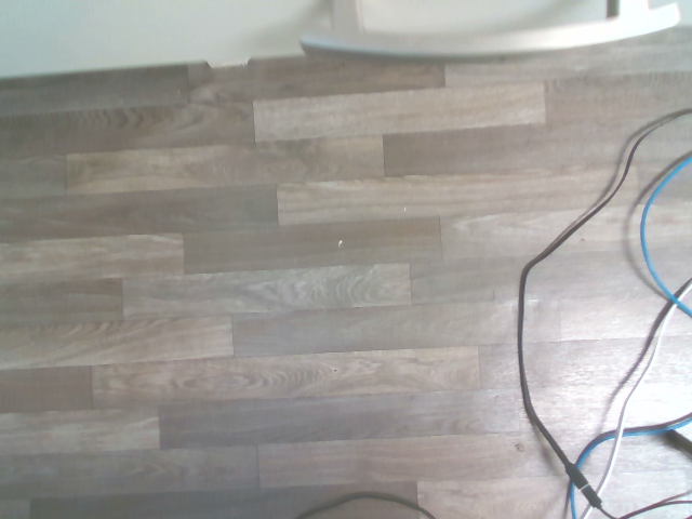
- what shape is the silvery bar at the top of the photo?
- it's a long, gently curved bar with rounded ends.
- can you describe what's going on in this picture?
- it's a view down onto a wood-look floor in mixed grey and brown tones. black, blue and white cables are looped along the right side, and another dark cable peeks in at the bottom. at the top there's a pale white surface and a curved silvery bar.
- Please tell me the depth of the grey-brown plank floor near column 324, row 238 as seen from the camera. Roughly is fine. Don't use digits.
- ninety-nine centimetres
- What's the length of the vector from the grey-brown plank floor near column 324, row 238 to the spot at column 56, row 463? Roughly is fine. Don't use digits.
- fifty-three centimetres
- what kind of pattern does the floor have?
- staggered wood-look planks with grain
